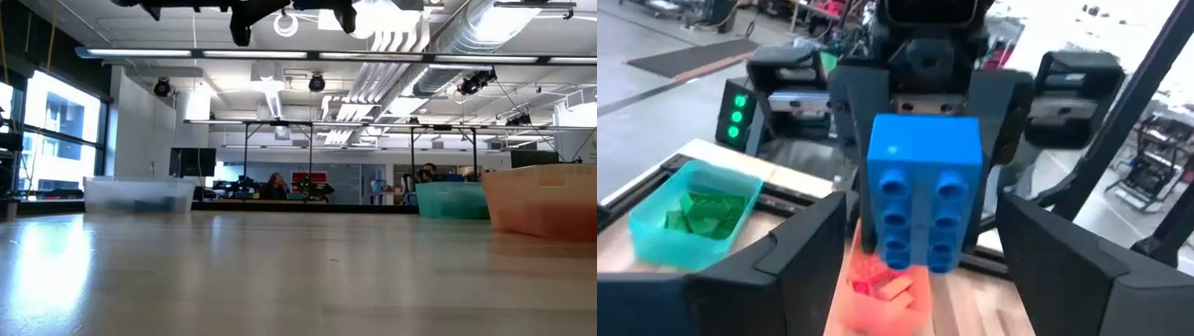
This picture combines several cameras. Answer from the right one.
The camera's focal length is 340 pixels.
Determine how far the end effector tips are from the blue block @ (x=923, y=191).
0.009 metres
